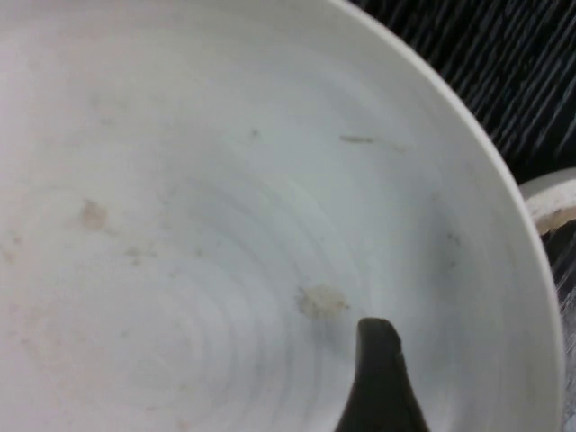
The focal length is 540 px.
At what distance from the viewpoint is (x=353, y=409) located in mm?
78

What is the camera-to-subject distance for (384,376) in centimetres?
8.6

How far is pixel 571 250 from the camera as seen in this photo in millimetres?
141

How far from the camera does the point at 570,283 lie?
143mm

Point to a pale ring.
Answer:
(551, 201)

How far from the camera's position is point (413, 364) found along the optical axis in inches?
5.53
